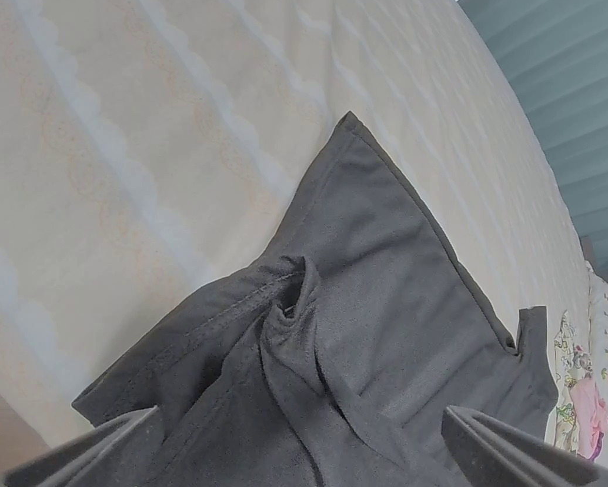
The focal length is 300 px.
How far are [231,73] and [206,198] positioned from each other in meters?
0.100

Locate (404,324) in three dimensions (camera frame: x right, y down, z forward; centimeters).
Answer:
(7.8, 6.2, 22.5)

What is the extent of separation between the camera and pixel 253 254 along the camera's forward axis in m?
0.170

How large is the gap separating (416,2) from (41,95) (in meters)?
0.697

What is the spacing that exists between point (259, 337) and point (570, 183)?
1.847 metres

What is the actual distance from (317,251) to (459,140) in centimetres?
34.5

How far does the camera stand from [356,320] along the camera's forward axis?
0.641 ft

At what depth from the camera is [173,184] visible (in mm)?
153

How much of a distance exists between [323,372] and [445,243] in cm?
18.9

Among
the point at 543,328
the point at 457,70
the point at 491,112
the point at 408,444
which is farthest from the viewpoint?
the point at 491,112

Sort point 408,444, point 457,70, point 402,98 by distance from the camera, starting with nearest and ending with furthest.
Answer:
1. point 408,444
2. point 402,98
3. point 457,70

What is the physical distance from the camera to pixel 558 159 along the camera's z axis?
1261 millimetres

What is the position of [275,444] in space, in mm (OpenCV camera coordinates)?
(-15, 104, 138)

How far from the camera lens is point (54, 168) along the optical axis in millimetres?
119

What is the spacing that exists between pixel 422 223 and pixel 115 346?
249mm

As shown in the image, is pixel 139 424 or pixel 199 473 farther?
pixel 199 473

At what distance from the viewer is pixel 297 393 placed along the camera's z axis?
0.508ft

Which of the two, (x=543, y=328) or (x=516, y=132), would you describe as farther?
(x=516, y=132)

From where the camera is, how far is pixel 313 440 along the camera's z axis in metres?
0.150

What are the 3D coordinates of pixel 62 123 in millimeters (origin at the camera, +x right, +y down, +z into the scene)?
(-121, -63, 124)

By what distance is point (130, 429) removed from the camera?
7.1cm

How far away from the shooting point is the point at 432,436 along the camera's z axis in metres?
0.216

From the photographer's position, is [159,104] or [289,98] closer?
[159,104]
